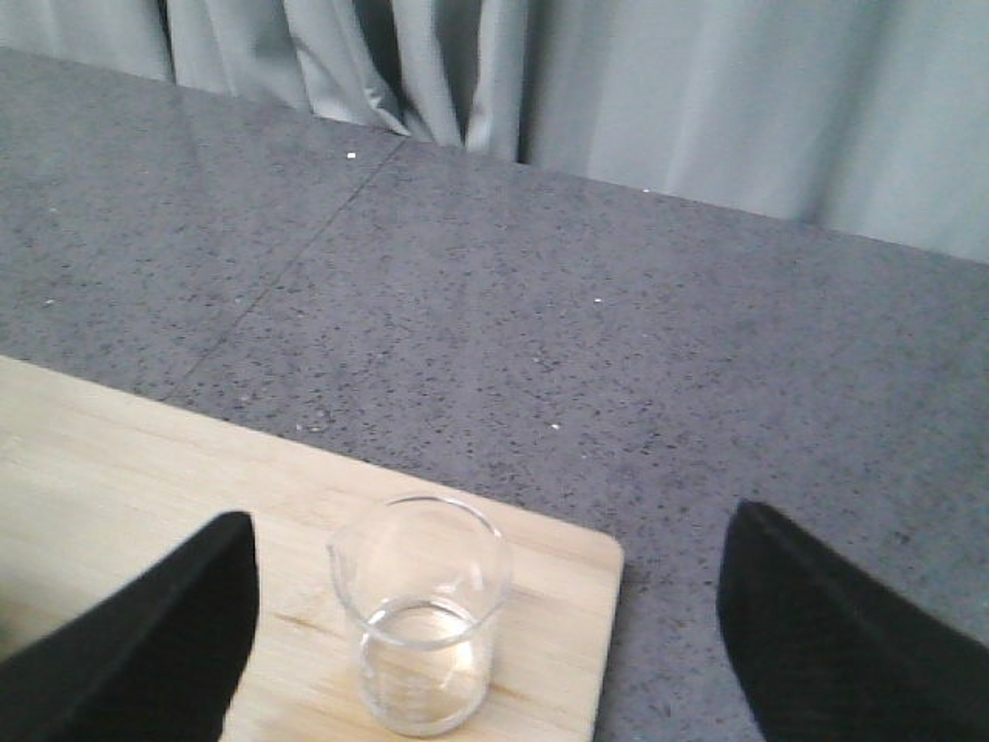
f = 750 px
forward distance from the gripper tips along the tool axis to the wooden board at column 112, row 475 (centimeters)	16.3
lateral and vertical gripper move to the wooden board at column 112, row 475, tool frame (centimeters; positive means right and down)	[-14.8, 7.6]
